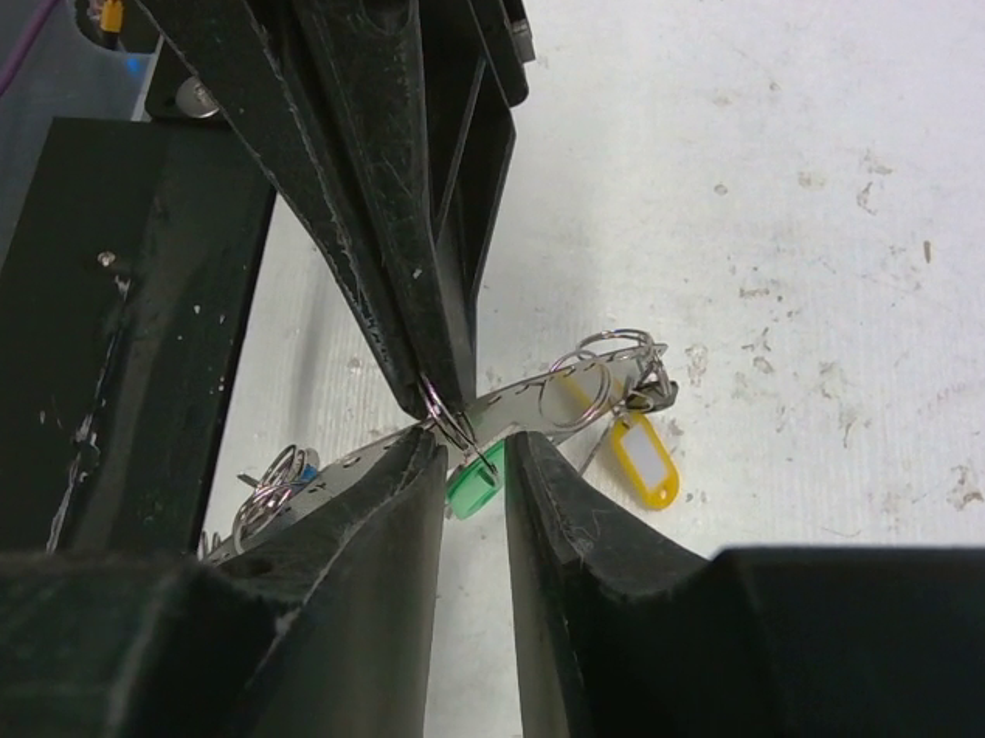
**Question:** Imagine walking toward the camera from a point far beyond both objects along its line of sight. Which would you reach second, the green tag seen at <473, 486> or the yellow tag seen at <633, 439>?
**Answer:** the green tag

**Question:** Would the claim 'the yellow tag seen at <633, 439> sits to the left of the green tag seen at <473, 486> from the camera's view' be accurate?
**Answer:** no

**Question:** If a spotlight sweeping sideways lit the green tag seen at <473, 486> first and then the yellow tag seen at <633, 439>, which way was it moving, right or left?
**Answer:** right

